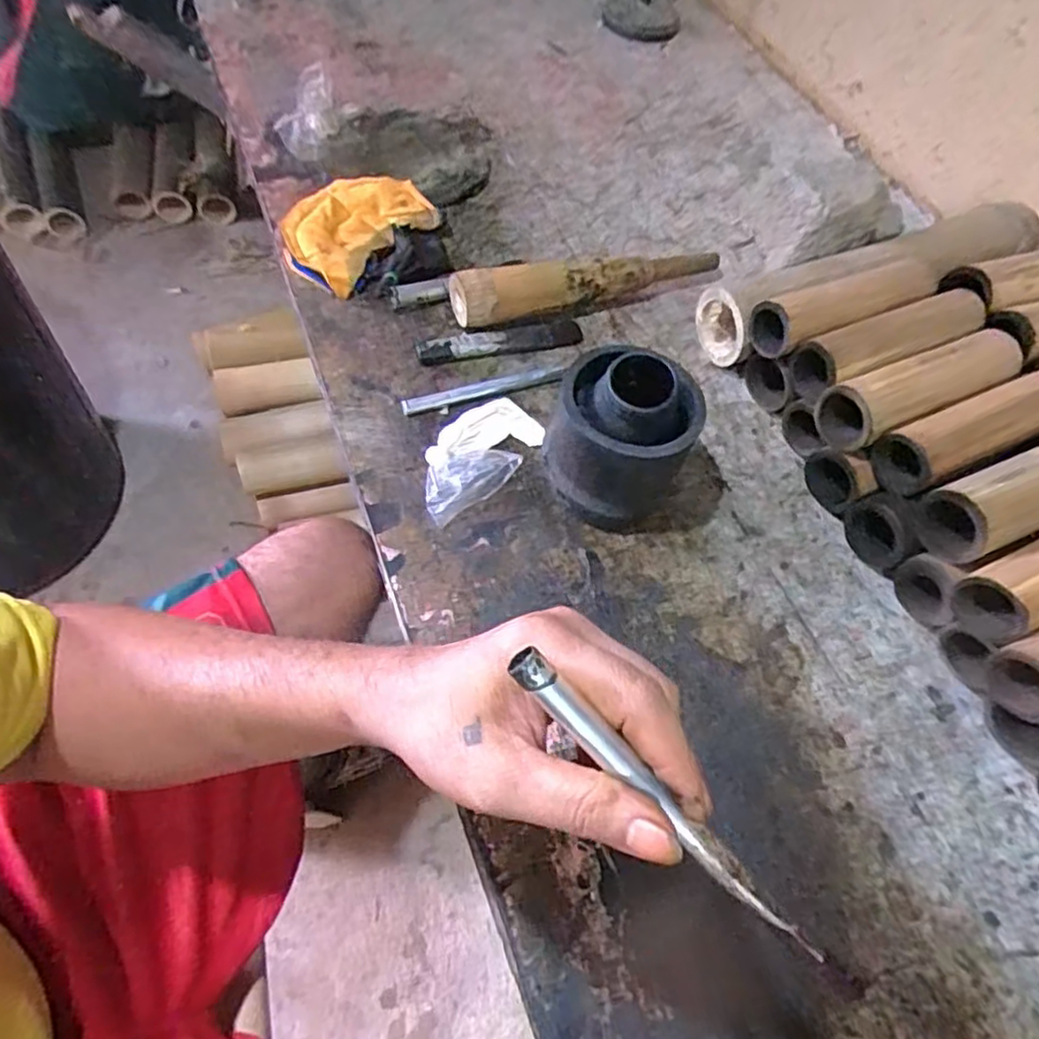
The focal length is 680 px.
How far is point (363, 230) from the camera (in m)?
0.659
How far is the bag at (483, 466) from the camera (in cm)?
55.4
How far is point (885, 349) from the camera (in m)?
0.573
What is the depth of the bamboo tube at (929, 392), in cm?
56.3
